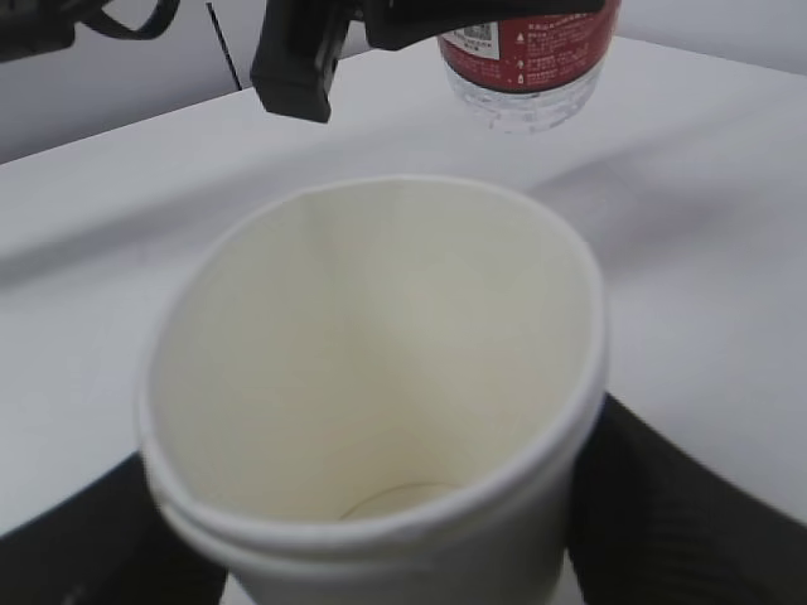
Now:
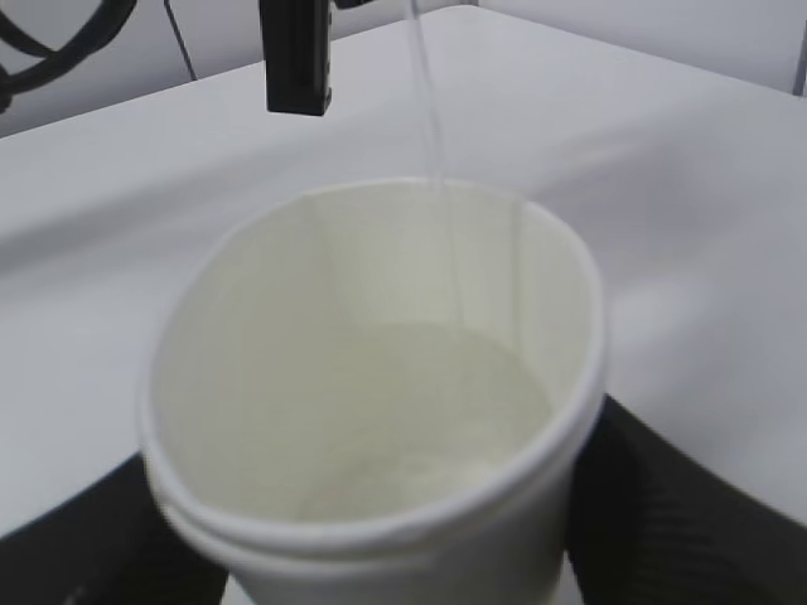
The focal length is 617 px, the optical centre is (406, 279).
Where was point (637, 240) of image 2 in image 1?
[694, 224]
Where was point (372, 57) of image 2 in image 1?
[413, 63]
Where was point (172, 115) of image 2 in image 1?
[220, 122]
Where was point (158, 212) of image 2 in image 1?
[214, 210]
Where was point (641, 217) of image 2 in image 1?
[696, 203]
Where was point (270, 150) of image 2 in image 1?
[319, 151]
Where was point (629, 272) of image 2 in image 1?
[689, 255]
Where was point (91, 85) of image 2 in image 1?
[143, 94]
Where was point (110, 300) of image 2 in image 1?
[175, 290]
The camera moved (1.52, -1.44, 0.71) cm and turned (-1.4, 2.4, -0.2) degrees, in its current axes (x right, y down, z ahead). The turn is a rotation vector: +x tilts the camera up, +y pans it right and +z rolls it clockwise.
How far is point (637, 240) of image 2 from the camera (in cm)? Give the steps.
Same point in image 1: (694, 224)
Lens distortion: small
With the camera's turn undone = (694, 224) rotated by (1.4, -2.4, 0.2) degrees = (664, 211)
Shift in y = 211 - 240 = -29 px
Pixels from centre = 211 - 279 = -68 px
Depth = (focal length * move down - pixels from centre * move ahead) / shift = (617 * (-1.44) - (-68) * 0.71) / (-29) = (-888.48 - (-48.28)) / (-29) = -840.2 / (-29) = 29.0 cm
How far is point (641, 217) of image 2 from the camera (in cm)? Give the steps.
Same point in image 1: (696, 203)
Lens distortion: small
With the camera's turn undone = (696, 203) rotated by (1.4, -2.4, 0.2) degrees = (666, 190)
Shift in y = 190 - 217 = -27 px
Pixels from centre = 190 - 279 = -89 px
Depth = (focal length * move down - pixels from centre * move ahead) / shift = (617 * (-1.44) - (-89) * 0.71) / (-27) = (-888.48 - (-63.19)) / (-27) = -825.29 / (-27) = 30.6 cm
